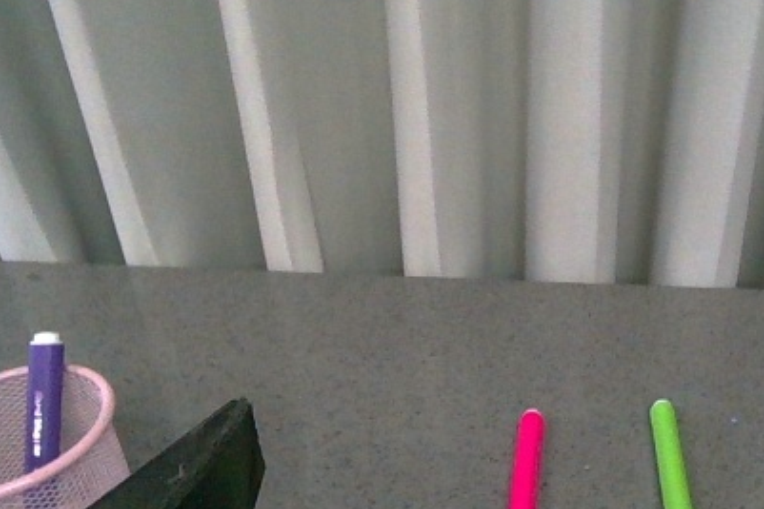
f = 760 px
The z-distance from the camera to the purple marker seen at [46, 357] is 343 mm.
